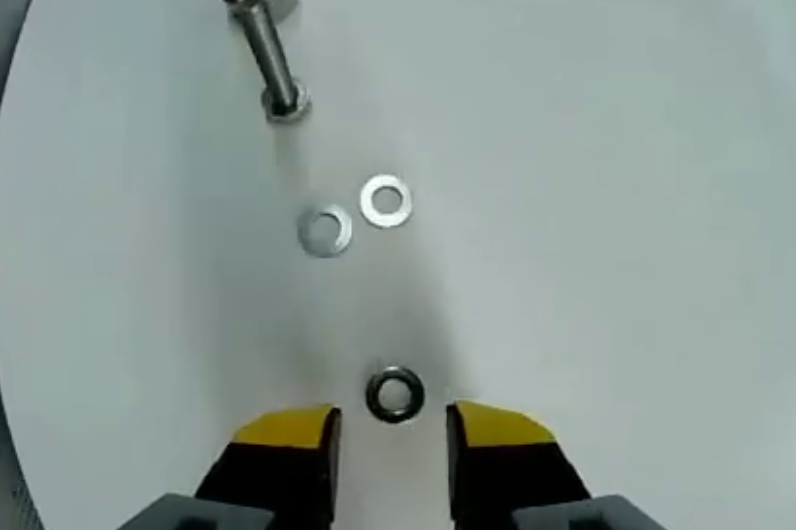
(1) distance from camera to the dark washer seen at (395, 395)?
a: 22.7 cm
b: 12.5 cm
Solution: b
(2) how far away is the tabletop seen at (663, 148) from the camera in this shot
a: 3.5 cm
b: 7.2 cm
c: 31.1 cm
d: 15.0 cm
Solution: d
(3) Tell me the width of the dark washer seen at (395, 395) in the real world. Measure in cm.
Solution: 1.9 cm
